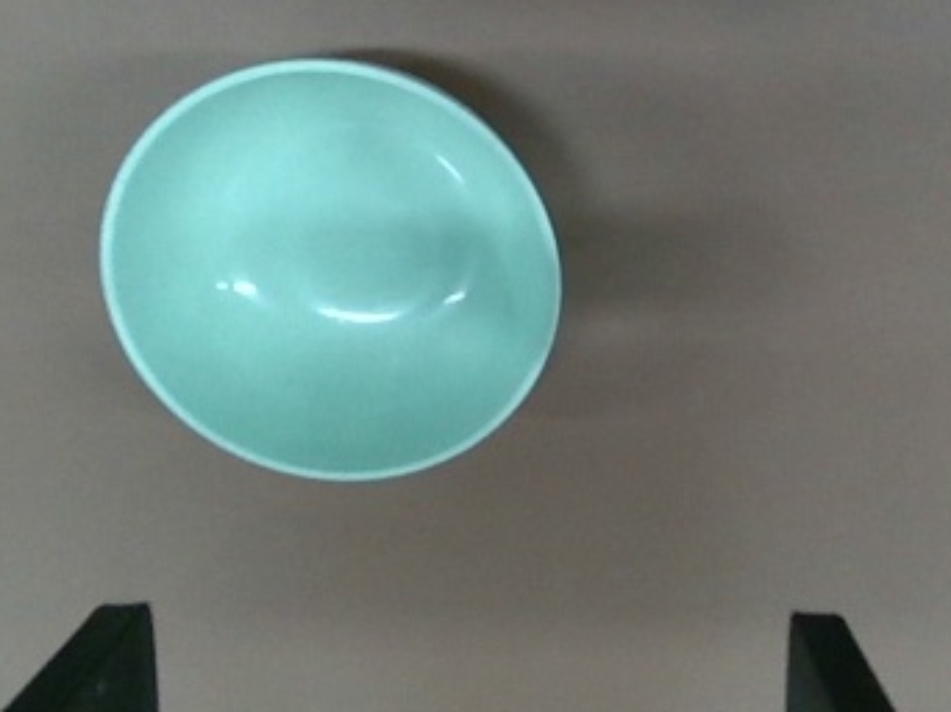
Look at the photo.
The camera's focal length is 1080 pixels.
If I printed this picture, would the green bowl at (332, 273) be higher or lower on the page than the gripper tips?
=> higher
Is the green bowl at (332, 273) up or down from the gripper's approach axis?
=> up
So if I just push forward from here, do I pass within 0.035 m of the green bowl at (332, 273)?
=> no
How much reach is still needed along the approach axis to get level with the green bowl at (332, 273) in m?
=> approximately 0.206 m
